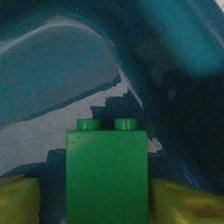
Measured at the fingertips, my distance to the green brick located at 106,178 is 1.7 centimeters.
